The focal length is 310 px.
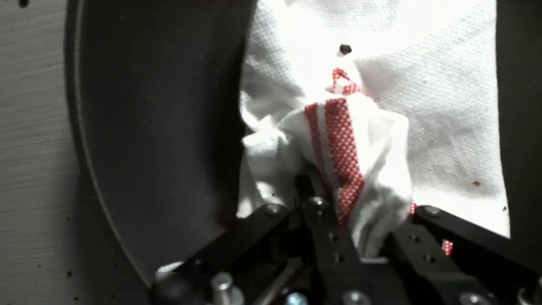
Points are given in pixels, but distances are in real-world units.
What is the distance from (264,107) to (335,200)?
2.38 inches

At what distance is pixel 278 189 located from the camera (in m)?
0.158

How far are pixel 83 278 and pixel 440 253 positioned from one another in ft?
0.830

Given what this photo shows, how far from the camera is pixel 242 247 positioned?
97 mm

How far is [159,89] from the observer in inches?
6.85

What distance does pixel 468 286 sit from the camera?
0.077 m

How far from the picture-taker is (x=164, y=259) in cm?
16.7

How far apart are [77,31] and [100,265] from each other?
0.176m

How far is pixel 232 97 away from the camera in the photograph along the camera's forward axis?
18.6 centimetres

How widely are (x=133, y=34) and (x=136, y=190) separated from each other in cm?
8.0

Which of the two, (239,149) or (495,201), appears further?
(239,149)

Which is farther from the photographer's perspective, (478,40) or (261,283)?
(478,40)

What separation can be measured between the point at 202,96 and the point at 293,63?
67 millimetres

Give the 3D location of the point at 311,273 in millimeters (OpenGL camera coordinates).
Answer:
(12, -35, -91)

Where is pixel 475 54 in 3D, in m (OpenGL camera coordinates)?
(0.094, 0.046, -0.143)

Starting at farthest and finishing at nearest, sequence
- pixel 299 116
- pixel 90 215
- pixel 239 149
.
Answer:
pixel 90 215 → pixel 239 149 → pixel 299 116

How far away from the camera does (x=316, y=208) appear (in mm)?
120

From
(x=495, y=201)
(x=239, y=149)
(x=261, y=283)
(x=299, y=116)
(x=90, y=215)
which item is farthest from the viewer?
(x=90, y=215)

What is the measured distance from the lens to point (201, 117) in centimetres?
18.9

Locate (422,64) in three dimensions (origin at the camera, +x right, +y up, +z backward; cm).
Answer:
(7.0, 4.1, -14.4)

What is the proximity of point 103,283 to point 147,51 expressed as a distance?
181mm

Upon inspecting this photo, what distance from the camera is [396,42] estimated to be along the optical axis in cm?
14.7

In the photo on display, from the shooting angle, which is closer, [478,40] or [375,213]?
[375,213]
